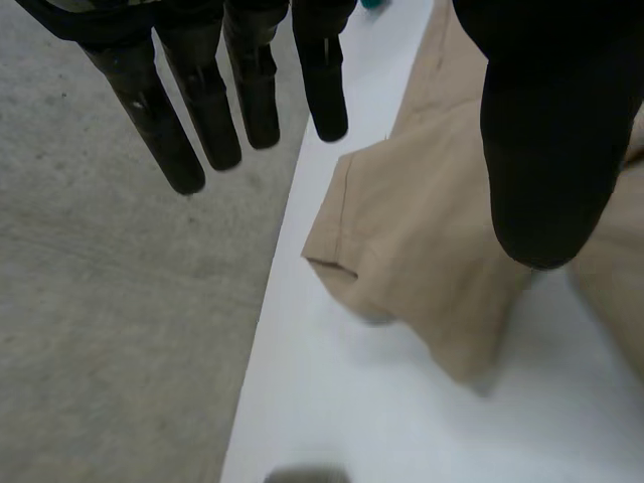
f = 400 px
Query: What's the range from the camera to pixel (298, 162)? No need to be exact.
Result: 771 millimetres
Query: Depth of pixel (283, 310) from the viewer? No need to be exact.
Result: 575 millimetres
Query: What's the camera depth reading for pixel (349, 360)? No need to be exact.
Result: 378 millimetres
